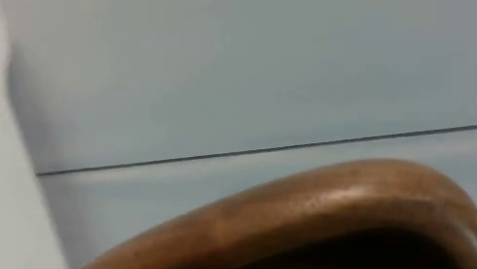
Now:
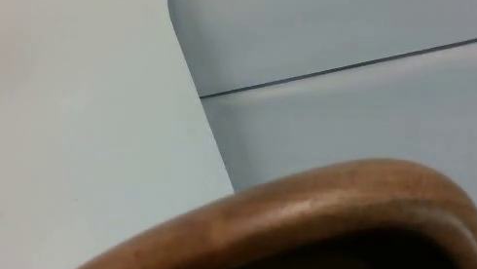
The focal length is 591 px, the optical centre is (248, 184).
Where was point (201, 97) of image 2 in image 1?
[38, 175]
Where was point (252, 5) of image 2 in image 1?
[98, 93]
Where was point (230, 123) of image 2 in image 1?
[66, 201]
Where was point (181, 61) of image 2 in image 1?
[20, 140]
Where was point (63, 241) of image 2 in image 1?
out of view
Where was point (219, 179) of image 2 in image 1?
[53, 258]
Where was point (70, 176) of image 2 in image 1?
out of view
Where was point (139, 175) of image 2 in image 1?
out of view
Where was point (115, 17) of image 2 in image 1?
out of view
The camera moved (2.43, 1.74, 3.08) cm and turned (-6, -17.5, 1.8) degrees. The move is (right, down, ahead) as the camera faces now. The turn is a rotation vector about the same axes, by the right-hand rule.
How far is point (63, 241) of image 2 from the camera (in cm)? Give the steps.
Same point in image 1: out of view, so can't triangulate
Estimated depth ≈ 43.4 cm
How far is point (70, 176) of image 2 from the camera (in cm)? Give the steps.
Same point in image 1: out of view, so can't triangulate
Estimated depth ≈ 44.3 cm
